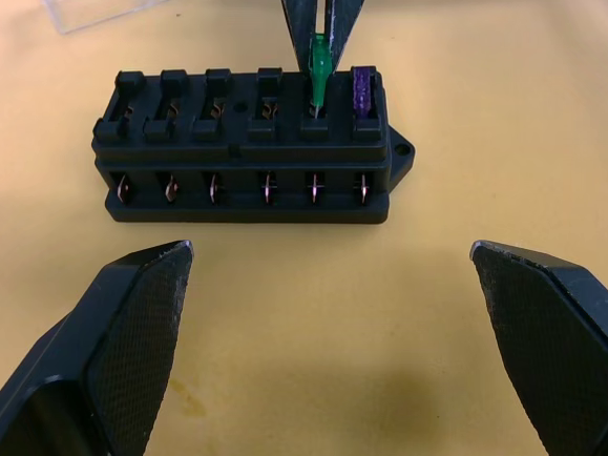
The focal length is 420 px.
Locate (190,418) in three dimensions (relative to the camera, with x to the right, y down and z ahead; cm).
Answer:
(-3.0, 5.0, 10.8)

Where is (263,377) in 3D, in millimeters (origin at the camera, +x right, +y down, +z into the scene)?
(-11, 40, 113)

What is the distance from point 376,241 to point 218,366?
6.2 cm

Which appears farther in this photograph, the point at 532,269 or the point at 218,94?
the point at 218,94

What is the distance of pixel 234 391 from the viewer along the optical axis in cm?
11.1

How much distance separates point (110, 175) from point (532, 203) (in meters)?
0.137

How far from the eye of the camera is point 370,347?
115mm

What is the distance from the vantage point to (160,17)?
0.687 ft

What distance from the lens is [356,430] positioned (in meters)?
0.104

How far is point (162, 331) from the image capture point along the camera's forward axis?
82mm

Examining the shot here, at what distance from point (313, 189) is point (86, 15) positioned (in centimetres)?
17.4

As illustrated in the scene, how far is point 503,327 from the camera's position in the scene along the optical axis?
8.9 centimetres

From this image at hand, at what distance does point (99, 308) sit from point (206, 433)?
0.058 meters

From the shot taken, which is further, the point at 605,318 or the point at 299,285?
the point at 299,285

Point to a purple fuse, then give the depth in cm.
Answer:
[362, 88], 12.3 cm

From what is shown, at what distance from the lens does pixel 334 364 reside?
0.113 metres

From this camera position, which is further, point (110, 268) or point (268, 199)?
point (268, 199)

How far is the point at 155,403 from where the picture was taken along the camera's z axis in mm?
78
